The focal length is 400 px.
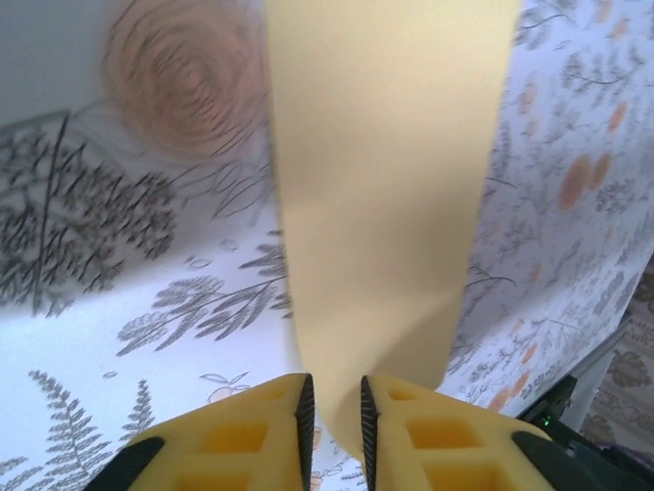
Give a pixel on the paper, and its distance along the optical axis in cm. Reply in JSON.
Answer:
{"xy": [384, 184], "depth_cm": 14.7}

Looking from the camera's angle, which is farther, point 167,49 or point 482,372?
point 482,372

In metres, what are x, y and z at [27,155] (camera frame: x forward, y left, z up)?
(0.081, 0.062, 0.019)

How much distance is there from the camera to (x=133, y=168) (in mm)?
94

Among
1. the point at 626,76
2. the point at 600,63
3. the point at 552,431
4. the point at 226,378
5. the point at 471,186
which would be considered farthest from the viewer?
the point at 552,431

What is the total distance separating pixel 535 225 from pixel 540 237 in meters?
0.02

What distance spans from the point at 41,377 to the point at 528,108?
22.0 centimetres

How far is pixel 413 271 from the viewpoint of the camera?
7.07 inches

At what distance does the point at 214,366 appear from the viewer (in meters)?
0.13

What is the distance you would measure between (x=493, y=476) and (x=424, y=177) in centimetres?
12.1

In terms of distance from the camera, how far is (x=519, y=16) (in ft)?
0.53

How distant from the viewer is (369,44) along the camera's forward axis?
12.1 centimetres

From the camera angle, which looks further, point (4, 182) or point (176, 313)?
point (176, 313)

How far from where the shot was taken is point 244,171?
0.11 meters

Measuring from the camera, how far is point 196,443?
2.45 inches

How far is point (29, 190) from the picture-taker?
84mm

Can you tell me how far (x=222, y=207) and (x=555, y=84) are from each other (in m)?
0.18

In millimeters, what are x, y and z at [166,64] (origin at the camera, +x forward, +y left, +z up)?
(90, 38, 41)
